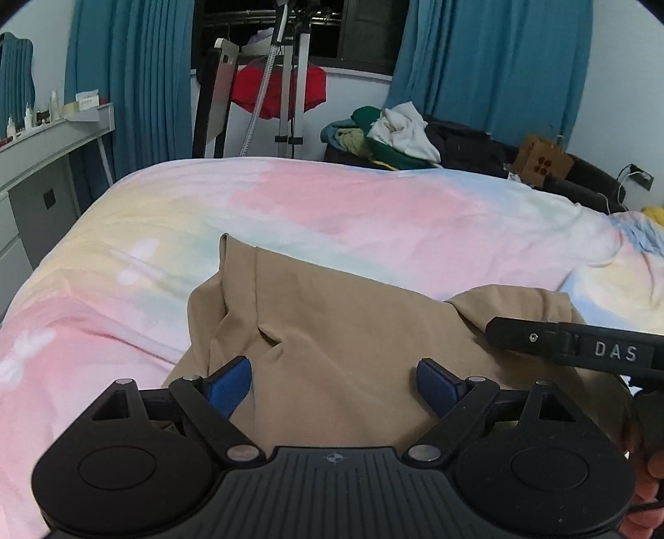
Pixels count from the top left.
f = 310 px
the spot at pixel (346, 60) camera depth: 1319mm
the paper bag located at (540, 162) depth (from camera): 1366mm
camera range to the red garment located at (278, 89): 988mm
depth of the spot at pixel (480, 52): 1161mm
lens-to-spot at pixel (205, 119) distance: 745mm
